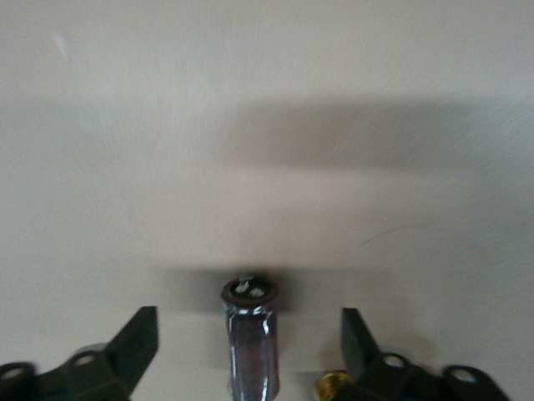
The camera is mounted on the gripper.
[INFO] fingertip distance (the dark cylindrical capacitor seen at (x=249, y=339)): 0.7 cm
